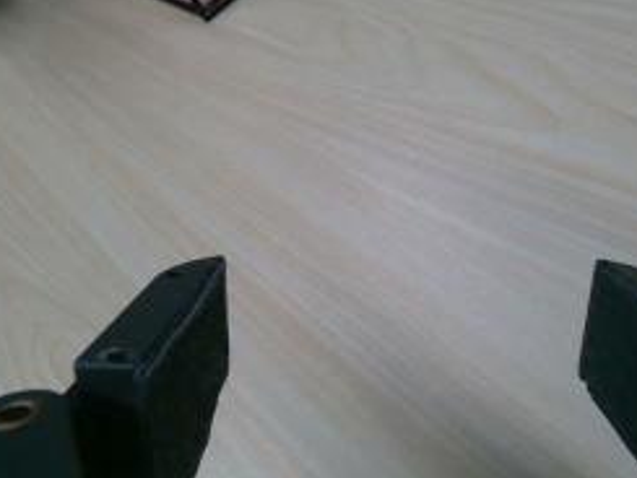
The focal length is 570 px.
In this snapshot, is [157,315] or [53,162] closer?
[157,315]

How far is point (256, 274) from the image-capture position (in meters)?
0.193

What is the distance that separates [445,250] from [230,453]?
3.40 inches

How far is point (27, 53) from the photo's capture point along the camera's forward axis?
1.178 feet

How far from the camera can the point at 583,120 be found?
181mm

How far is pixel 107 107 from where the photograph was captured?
28.8cm

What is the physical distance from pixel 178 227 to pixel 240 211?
26 mm

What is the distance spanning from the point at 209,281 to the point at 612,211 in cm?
12.4

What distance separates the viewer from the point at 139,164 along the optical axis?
0.823ft

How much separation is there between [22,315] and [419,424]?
0.529 feet

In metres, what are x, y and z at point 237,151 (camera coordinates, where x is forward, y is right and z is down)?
(0.233, -0.032, -0.035)

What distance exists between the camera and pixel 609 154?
0.558ft

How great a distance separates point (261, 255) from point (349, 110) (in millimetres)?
70

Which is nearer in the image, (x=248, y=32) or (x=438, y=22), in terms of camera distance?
(x=438, y=22)

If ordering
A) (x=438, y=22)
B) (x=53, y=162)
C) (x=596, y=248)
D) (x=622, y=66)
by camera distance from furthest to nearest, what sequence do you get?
(x=53, y=162), (x=438, y=22), (x=622, y=66), (x=596, y=248)

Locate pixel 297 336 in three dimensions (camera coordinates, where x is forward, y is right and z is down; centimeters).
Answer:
(17.3, -0.6, 3.0)

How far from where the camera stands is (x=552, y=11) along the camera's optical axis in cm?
21.6

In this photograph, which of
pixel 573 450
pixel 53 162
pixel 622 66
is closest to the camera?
pixel 573 450

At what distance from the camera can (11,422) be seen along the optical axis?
0.065 meters

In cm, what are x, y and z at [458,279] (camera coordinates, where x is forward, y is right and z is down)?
(16.5, 4.2, 1.2)

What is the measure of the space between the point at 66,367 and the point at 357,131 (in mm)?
134

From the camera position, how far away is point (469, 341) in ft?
0.500
